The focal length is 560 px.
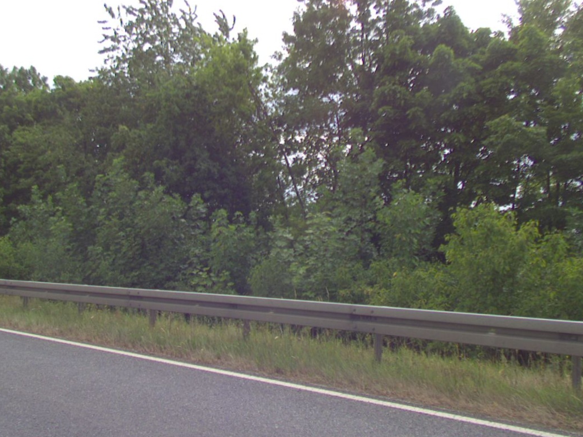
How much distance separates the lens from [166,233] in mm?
12303

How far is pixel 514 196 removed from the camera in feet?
46.4

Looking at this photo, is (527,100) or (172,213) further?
(527,100)

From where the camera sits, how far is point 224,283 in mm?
11135

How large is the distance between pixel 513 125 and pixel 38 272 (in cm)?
1116

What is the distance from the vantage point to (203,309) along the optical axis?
7.81 m

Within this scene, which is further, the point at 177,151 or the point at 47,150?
the point at 47,150

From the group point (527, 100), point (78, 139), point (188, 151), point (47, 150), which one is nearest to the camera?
point (527, 100)

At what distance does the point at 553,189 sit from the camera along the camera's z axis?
1779 centimetres

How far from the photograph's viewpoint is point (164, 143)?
58.8ft

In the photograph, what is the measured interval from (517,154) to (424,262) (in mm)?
5234

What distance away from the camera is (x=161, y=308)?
27.2 ft

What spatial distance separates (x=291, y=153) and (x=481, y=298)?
1453cm

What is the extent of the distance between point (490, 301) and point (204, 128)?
1444cm

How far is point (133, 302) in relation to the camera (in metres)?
8.70

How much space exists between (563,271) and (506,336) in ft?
8.60

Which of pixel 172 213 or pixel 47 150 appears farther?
pixel 47 150

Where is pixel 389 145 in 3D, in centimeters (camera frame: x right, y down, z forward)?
(267, -196, 1631)

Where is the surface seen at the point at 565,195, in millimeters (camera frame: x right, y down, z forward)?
(6527, -514, 14660)

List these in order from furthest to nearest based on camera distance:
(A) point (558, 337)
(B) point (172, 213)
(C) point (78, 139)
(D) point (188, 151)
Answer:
(C) point (78, 139), (D) point (188, 151), (B) point (172, 213), (A) point (558, 337)

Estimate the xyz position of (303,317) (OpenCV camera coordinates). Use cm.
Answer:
(12, 116, 686)

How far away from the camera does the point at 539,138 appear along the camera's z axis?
41.8 ft

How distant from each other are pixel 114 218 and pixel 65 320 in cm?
435
